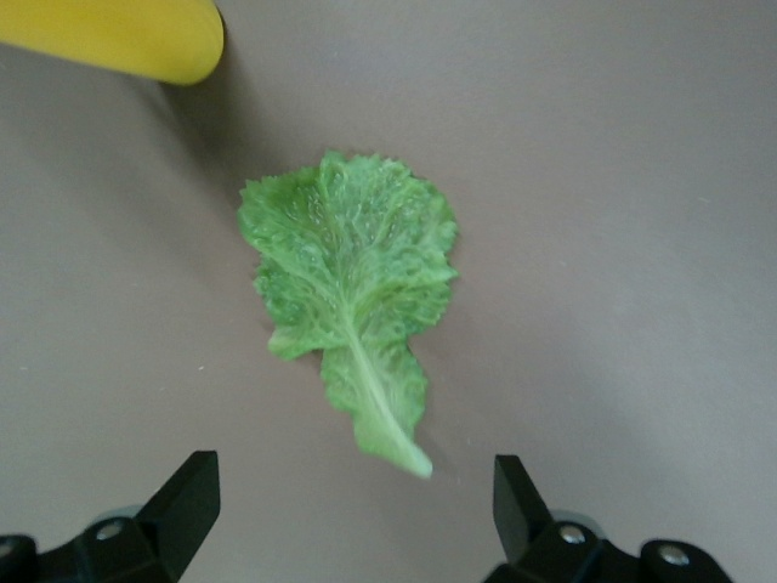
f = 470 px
Is the green lettuce leaf at 352,236 within the 60 mm mark from the gripper's fingertips when measured in a straight line? (yes/no)
No
Considering only horizontal position, should the yellow squeeze bottle at 168,41 be moved right or left to be centred in the frame?
right
down or up in the image to keep the gripper away from the yellow squeeze bottle at 168,41?
down
